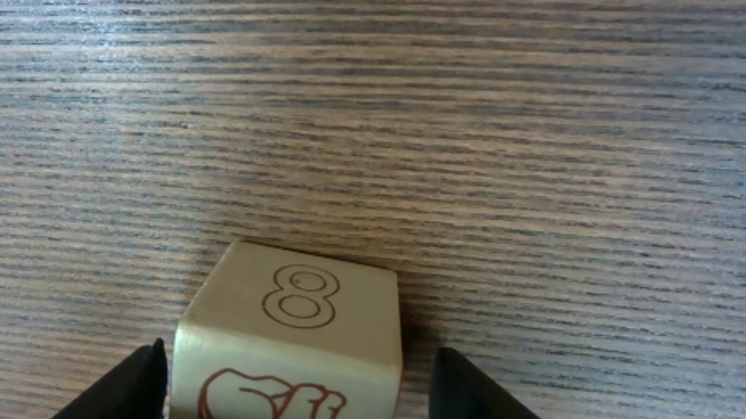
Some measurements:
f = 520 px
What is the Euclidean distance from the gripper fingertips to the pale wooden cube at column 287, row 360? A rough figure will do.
0.03 meters
